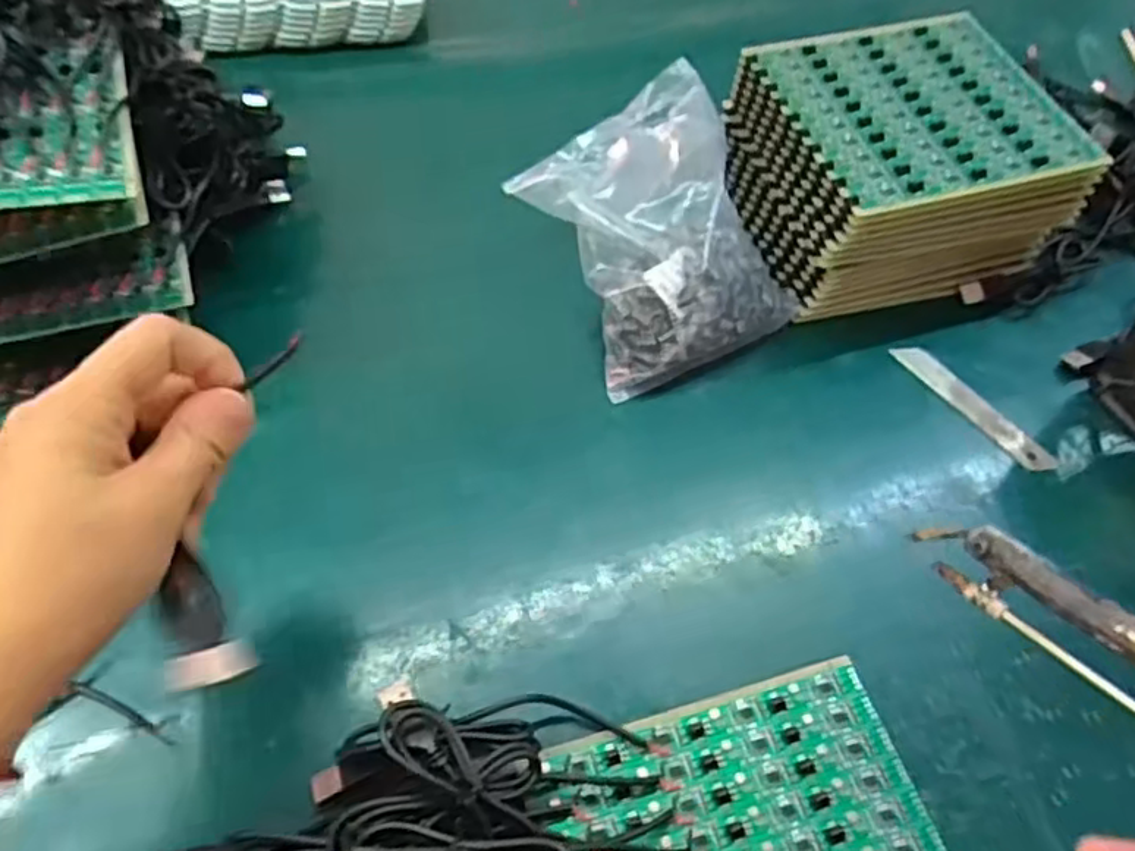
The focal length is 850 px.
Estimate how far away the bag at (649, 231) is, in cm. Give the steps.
Edges: (600, 122), (720, 358)
Actual size ~ 14.8 cm
Size in pixels = sqrt((720 - 600)**2 + (358 - 122)**2) = 265 px
Distance from the camera = focal length * actual size / size in pixels = 850 * 14.8 / 265 = 47.5 cm
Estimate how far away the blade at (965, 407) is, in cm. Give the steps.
Edges: (900, 347), (1049, 470)
Actual size ~ 10.5 cm
Size in pixels = sqrt((1049 - 900)**2 + (470 - 347)**2) = 193 px
Distance from the camera = focal length * actual size / size in pixels = 850 * 10.5 / 193 = 46.2 cm
